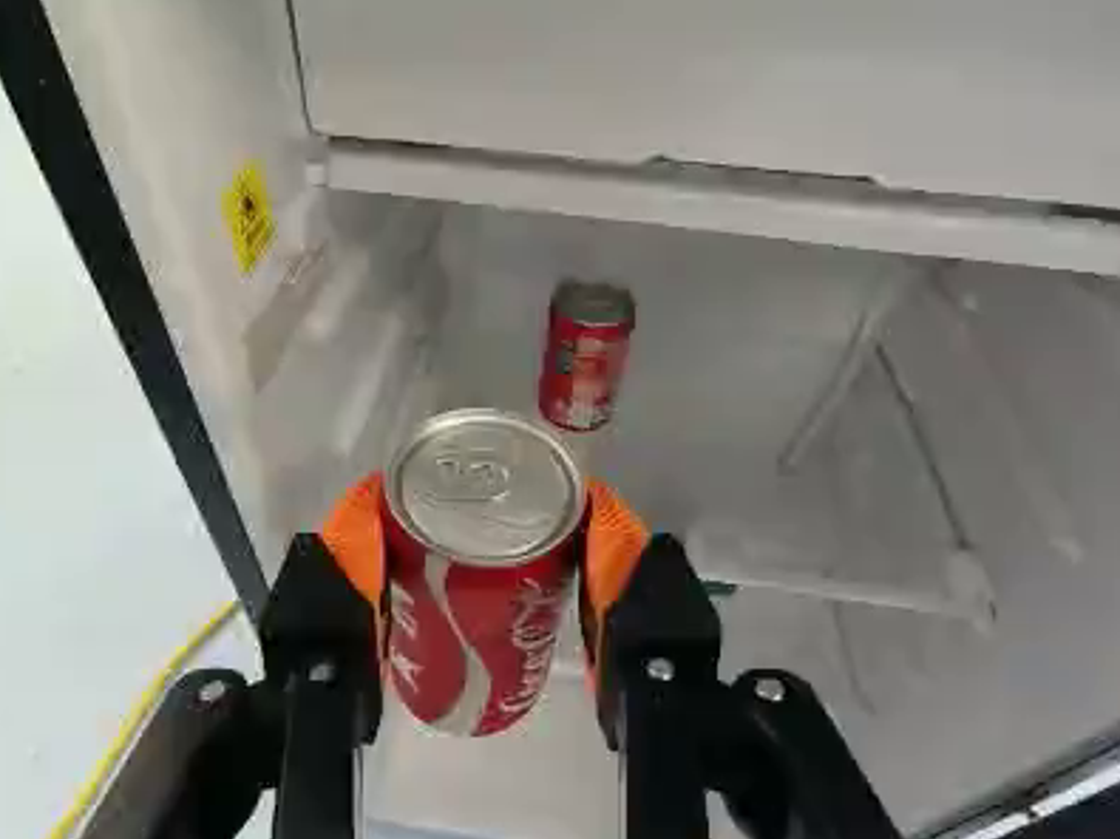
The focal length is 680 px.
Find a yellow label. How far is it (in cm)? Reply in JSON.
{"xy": [248, 202], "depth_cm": 24.4}
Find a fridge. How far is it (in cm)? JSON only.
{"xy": [897, 35], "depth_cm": 20.7}
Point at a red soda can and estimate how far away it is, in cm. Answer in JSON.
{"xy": [480, 488], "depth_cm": 18.2}
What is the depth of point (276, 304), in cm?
27.8
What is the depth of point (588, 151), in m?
0.25
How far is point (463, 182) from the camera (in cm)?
27.4
